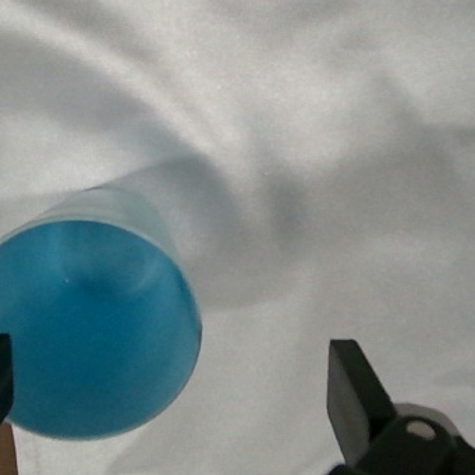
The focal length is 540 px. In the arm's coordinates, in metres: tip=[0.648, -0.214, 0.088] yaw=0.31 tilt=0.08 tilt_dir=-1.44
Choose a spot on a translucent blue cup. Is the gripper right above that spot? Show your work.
Translucent blue cup: at (82, 323)
Where the gripper would land: (180, 299)
Offset right in the picture ≈ -0.042 m
Offset up in the picture ≈ -0.018 m
Picture right, in the arm's axes = (cos(yaw), sin(yaw)) = (cos(0.31), sin(0.31)) = (0.952, 0.305)
Picture up, in the arm's axes = (-sin(yaw), cos(yaw)) = (-0.305, 0.952)
Move = offset right · picture right + offset up · picture up = -0.042 · (0.952, 0.305) + (-0.018) · (-0.305, 0.952) = (-0.034, -0.030) m
Goal = tip + move = (0.648, -0.214) + (-0.034, -0.030) = (0.614, -0.244) m
Length of the move = √((-0.034)² + (-0.030)²) = 0.045 m
Lined up (within 0.02 m)? 0.045 ≥ 0.02, so no
